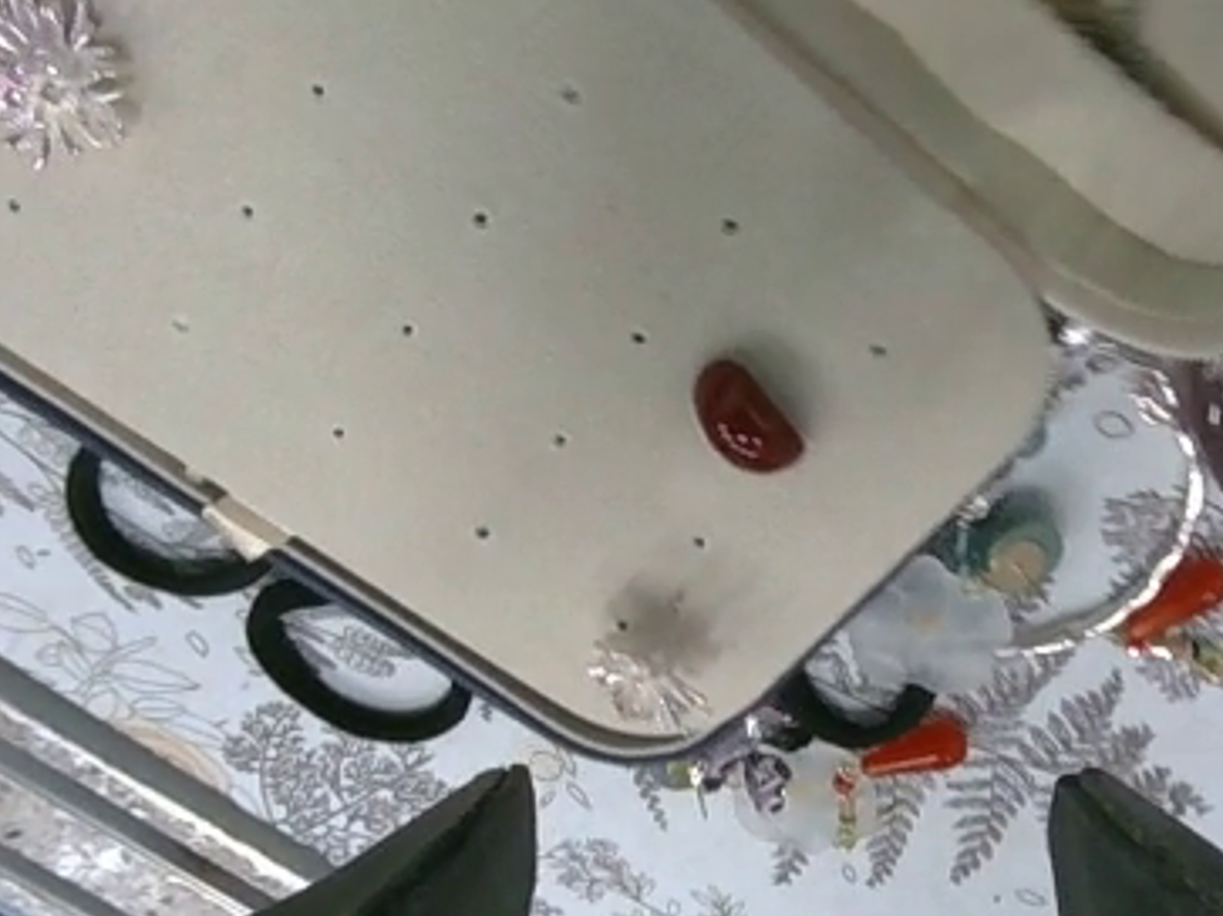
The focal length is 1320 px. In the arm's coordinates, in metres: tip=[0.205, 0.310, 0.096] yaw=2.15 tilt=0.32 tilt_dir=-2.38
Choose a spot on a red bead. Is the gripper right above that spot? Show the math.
Red bead: at (756, 436)
Going straight down, the gripper lands at: (821, 546)
Error right in the picture ≈ -0.008 m
Error up in the picture ≈ 0.021 m
Picture right, in the arm's axes = (cos(yaw), sin(yaw)) = (cos(2.15), sin(2.15)) = (-0.547, 0.837)
Picture up, in the arm's axes = (-sin(yaw), cos(yaw)) = (-0.837, -0.547)
Move = error right · picture right + error up · picture up = -0.008 · (-0.547, 0.837) + 0.021 · (-0.837, -0.547) = (-0.013, -0.018) m
Goal = tip + move = (0.205, 0.310) + (-0.013, -0.018) = (0.192, 0.292) m
Length of the move = √((-0.013)² + (-0.018)²) = 0.022 m
Lined up (within 0.02 m)? 0.022 ≥ 0.02, so no
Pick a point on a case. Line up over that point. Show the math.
Case: at (530, 109)
Going straight down, the gripper lands at: (821, 546)
Error right in the picture ≈ -0.036 m
Error up in the picture ≈ 0.063 m
Picture right, in the arm's axes = (cos(yaw), sin(yaw)) = (cos(2.15), sin(2.15)) = (-0.547, 0.837)
Picture up, in the arm's axes = (-sin(yaw), cos(yaw)) = (-0.837, -0.547)
Move = error right · picture right + error up · picture up = -0.036 · (-0.547, 0.837) + 0.063 · (-0.837, -0.547) = (-0.033, -0.065) m
Goal = tip + move = (0.205, 0.310) + (-0.033, -0.065) = (0.172, 0.245) m
Length of the move = √((-0.033)² + (-0.065)²) = 0.073 m
Lined up already (within 0.02 m)? 0.073 ≥ 0.02, so no
